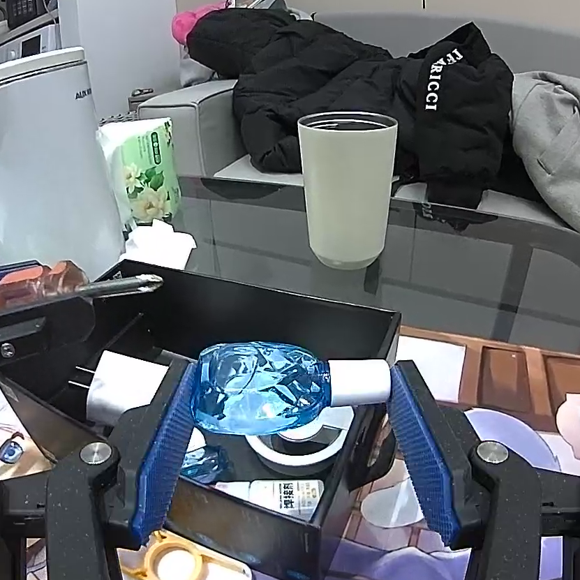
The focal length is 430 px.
Prompt: If a spotlight crossed the photo starting at the left edge, would it light the box at (193, 312) before or after lighting the centre?
Response: Before.

Prompt: In a copy of this image mirrored left-to-right, is the blue bottle at (255, 387) to the left or right of the beige cup at (348, 151)?
Response: Right.

Prompt: If I poke the right side of the beige cup at (348, 151), as seen in the image, does it move closer to the blue bottle at (255, 387)?
Response: Yes.

Prompt: If y coordinates were measured upward from the bottom edge of the photo, which of the blue bottle at (255, 387) or the beige cup at (348, 151) would have the larger y?
Response: The beige cup.

Prompt: Measuring x from the photo's centre, increasing to the right, is the box at (193, 312)'s horizontal error positive or negative?
Response: Negative.

Prompt: Suppose the blue bottle at (255, 387) were placed in the beige cup at (348, 151)'s spot. Would it appear larger in the camera image than it does now?
Response: No.

